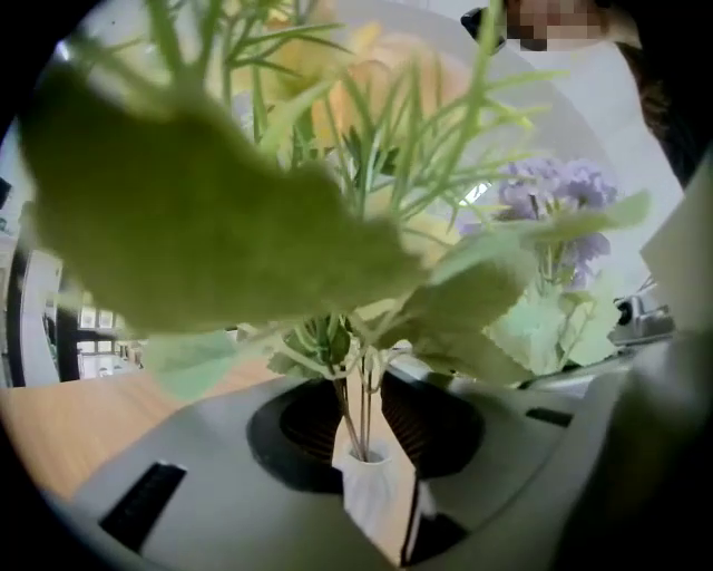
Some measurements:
Prompt: Estimate, in the real 3D scene, the distance from point (227,377) to point (224,389). Answer in centimetres.
Response: 6.0cm.

Prompt: distance from camera to point (224,389) (centimetres)?
Response: 26.7cm.

Prompt: Tell me if point (227,377) is nearer to the camera than 20cm. True or false?
Response: False.

Prompt: distance camera point (221,387)
Answer in centimetres.
Response: 27.2cm.

